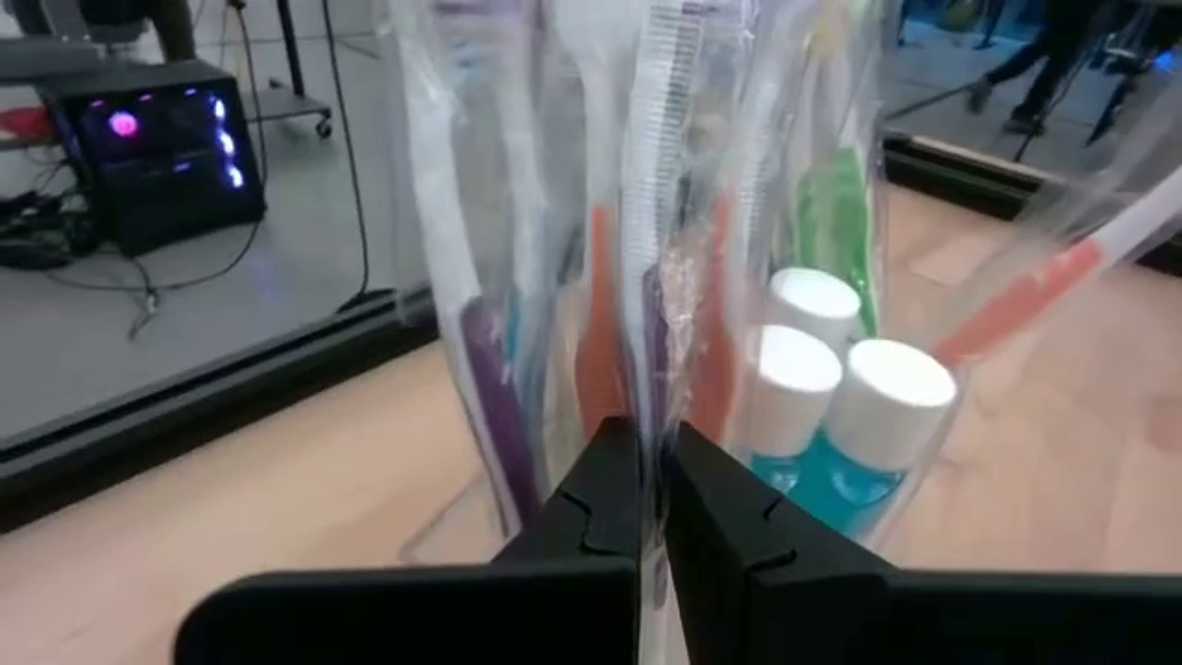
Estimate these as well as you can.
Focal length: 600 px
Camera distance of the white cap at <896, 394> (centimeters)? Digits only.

11.8

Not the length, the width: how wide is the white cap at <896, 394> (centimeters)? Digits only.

2.1

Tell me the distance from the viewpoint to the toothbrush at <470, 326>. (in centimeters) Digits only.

9.1

